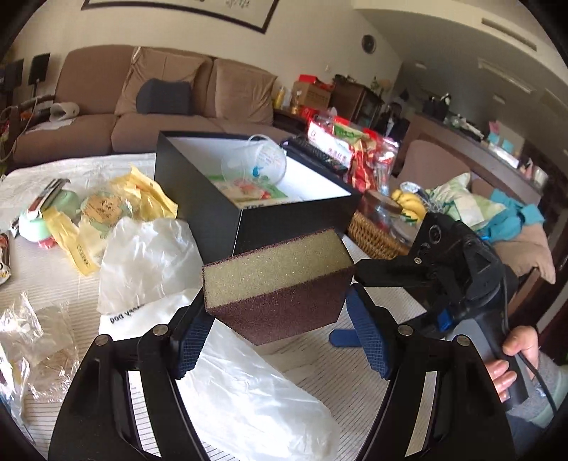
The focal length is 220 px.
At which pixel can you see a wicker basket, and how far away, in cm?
[376, 237], 38.8 cm

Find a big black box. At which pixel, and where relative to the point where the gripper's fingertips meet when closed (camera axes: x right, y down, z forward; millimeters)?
(212, 209), offset (-77, -56, 106)

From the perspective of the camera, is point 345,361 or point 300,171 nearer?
point 345,361

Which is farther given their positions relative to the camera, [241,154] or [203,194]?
[241,154]

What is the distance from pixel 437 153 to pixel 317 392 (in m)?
1.823

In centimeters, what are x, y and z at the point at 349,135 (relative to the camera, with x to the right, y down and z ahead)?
(21.9, -30.2, 64.4)

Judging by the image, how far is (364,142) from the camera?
518 millimetres

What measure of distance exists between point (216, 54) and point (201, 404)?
2.065 metres

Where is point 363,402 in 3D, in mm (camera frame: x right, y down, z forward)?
(90, 193, 174)

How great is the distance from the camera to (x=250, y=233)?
0.744ft

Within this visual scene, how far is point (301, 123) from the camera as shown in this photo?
153.9cm

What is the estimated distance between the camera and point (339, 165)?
0.516 meters

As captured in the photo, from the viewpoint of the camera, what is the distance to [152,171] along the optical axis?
452 millimetres

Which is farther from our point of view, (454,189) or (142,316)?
(454,189)

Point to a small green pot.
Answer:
[67,205]

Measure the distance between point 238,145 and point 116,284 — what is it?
43.6cm

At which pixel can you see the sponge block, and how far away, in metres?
(277, 283), 0.093 metres

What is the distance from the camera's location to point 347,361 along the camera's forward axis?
0.219 meters

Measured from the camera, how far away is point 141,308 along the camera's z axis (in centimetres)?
15.9

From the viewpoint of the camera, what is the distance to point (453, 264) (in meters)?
0.123

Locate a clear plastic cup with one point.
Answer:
(258, 159)

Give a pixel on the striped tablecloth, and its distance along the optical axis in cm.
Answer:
[322, 359], 21.6 cm

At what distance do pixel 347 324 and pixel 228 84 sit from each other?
168.1 cm
